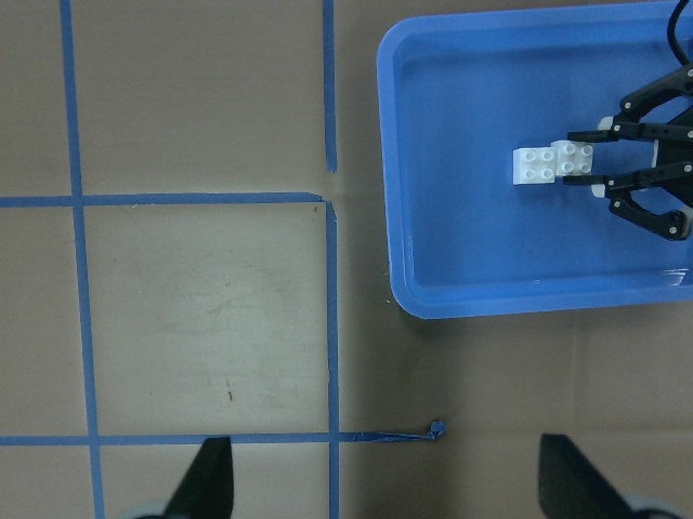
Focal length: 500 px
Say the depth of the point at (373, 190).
The distance from the camera to the point at (373, 190) comes out to 0.479 metres.
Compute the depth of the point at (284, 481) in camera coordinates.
The point at (284, 481) sits 0.510 metres from the camera.
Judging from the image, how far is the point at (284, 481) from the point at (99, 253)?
Between the point at (284, 481) and the point at (99, 253), the distance is 0.293 metres.
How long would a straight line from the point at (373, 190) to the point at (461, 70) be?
The Euclidean distance from the point at (373, 190) to the point at (461, 70) measures 0.138 metres.
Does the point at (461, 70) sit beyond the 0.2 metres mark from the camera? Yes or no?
Yes.
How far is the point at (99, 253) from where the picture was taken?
The camera sees the point at (99, 253) at a depth of 0.484 metres.
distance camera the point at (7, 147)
The point at (7, 147) is at a depth of 0.473 metres.
